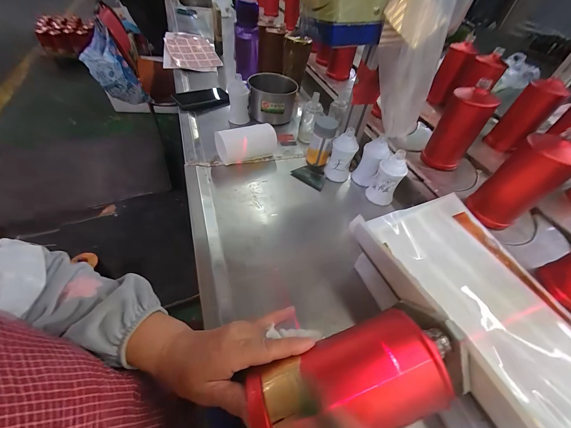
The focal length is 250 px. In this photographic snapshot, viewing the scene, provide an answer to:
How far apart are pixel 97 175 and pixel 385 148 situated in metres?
1.734

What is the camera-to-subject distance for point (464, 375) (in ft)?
0.793

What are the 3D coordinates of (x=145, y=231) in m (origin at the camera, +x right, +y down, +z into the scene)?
(-0.653, 0.082, 1.160)

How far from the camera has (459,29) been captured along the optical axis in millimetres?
1545

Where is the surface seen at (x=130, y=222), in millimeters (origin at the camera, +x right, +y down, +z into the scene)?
(-728, 41, 1166)

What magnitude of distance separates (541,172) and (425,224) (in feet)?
0.657

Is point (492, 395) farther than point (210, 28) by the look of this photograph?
No

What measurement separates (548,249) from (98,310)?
28.32 inches

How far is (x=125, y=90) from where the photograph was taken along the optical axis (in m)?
1.103

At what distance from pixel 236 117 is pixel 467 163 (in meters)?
0.621

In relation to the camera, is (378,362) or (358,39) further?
(358,39)

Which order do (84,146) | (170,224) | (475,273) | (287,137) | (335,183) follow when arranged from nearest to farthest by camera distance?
(475,273) → (335,183) → (287,137) → (170,224) → (84,146)

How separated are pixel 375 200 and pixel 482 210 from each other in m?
0.207

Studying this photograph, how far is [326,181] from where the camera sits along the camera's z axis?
0.591 meters

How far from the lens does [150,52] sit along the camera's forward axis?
204.6 centimetres

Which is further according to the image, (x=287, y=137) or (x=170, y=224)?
(x=170, y=224)

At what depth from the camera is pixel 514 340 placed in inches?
12.59

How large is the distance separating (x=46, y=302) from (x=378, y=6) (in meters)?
0.561

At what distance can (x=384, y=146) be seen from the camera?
0.517 meters

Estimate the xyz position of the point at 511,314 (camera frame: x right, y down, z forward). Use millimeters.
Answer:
(315, 140, 345)

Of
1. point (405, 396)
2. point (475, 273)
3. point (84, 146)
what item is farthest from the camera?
point (84, 146)

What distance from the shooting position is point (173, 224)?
1.182m

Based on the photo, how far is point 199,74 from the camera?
90.1 cm
